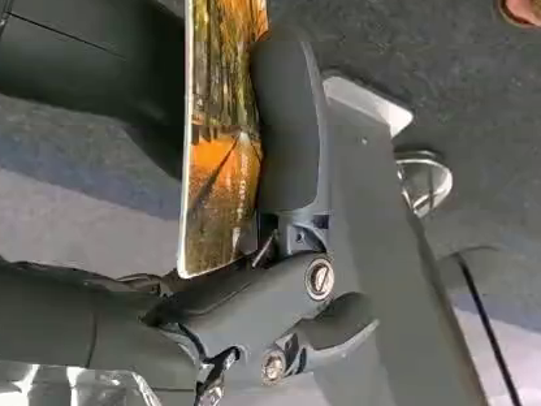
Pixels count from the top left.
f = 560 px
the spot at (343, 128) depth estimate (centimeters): 124
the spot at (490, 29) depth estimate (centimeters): 120
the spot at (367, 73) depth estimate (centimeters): 125
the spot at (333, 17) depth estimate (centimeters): 112
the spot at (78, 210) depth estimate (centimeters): 152
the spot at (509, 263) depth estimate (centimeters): 211
